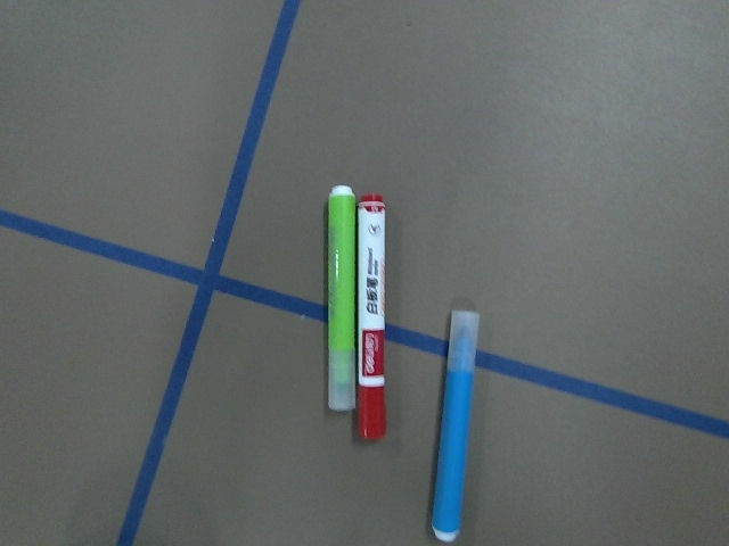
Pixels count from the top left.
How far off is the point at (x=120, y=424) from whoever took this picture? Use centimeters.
34.5
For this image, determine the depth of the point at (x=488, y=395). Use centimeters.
32.9
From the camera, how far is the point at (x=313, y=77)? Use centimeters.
34.3
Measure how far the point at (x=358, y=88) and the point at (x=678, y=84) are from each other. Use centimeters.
20.0
